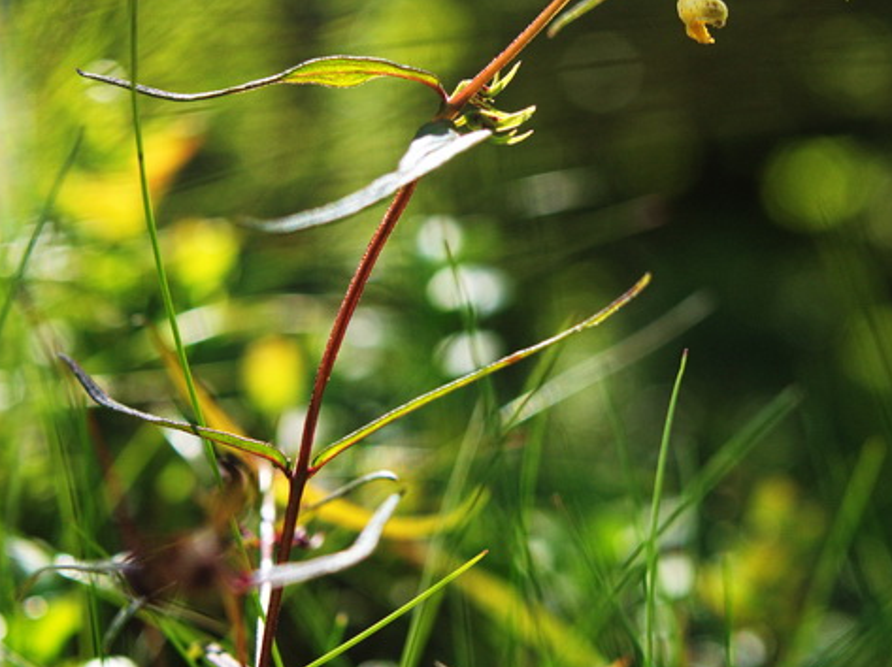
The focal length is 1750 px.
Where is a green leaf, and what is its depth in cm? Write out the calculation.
Position in the image: (291, 76)
Endpoints: (80, 76), (430, 72)
Size in the image = √((430 - 80)² + (76 - 72)²) = 350 px
Actual size ≈ 3.7 cm
Depth = focal length · actual size / size in the image = 1750 · 3.7 / 350 = 18.5 cm
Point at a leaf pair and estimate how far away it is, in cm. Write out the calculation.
Position in the image: (376, 422)
Endpoints: (99, 406), (647, 281)
Size in the image = √((647 - 99)² + (406 - 281)²) = 562 px
Actual size ≈ 5.7 cm
Depth = focal length · actual size / size in the image = 1750 · 5.7 / 562 = 17.7 cm
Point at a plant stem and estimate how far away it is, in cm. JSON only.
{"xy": [304, 475], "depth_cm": 18.2}
